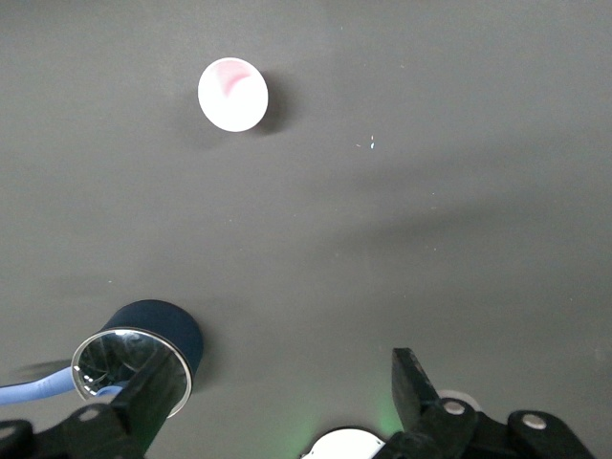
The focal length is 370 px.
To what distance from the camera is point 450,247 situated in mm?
550

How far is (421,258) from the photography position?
0.56 meters

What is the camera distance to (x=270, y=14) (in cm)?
44.5

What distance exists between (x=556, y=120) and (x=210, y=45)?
45.7 centimetres

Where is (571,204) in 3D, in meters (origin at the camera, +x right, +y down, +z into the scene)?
(0.375, -0.042, 0.526)

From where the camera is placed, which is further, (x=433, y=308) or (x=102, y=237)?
(x=433, y=308)

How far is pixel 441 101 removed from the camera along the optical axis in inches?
18.82

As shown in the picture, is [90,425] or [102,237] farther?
[102,237]

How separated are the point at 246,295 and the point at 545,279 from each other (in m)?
0.46

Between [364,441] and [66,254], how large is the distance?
0.59 metres

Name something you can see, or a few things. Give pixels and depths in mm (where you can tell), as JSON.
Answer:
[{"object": "dark blue pot", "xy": [154, 349]}, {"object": "pink cup", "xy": [232, 95], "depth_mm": 473}]

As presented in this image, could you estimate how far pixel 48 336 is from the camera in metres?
0.61

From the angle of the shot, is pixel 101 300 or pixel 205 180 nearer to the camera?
pixel 205 180

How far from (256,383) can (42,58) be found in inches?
22.40

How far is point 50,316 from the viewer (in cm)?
59.7

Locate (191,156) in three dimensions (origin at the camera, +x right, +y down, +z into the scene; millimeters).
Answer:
(-160, -106, 505)

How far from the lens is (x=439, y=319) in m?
0.59

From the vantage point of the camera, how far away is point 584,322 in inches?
23.41
